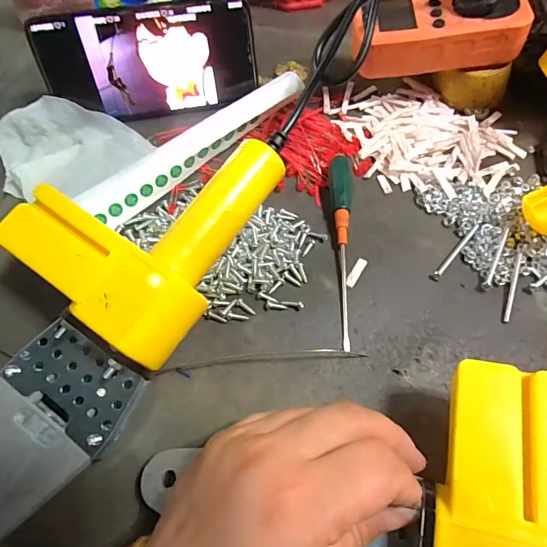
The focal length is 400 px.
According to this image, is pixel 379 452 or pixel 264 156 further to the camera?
pixel 264 156

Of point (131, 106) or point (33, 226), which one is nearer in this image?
point (33, 226)

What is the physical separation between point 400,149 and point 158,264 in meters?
0.219

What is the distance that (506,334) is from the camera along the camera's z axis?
0.247 meters

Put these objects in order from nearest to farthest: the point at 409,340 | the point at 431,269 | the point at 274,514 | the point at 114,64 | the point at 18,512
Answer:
1. the point at 274,514
2. the point at 18,512
3. the point at 409,340
4. the point at 431,269
5. the point at 114,64

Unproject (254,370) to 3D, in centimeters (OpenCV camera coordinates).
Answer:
(-1.1, 5.9, 24.4)

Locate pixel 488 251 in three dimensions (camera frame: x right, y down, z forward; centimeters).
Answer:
(14.9, -1.5, 27.6)

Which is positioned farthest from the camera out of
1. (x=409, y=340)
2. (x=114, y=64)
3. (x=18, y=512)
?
(x=114, y=64)

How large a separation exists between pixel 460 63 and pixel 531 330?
21.4 cm

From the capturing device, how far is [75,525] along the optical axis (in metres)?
0.206

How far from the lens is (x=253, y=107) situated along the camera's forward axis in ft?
1.078

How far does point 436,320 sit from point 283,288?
0.331 feet

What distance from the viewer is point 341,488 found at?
0.450 feet

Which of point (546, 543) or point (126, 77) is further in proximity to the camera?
point (126, 77)

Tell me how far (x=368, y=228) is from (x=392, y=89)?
0.533ft

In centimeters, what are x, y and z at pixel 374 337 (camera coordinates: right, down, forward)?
(6.4, 4.0, 25.2)

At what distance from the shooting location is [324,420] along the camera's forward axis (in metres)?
0.165

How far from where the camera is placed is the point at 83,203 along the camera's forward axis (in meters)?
0.285

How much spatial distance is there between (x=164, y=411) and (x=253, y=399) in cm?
5.2

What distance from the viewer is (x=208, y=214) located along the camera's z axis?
0.233 m

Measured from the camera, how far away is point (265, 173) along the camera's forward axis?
0.247 m

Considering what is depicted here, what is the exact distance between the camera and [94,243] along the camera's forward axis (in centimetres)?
21.8

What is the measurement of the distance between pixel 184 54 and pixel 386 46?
160 millimetres
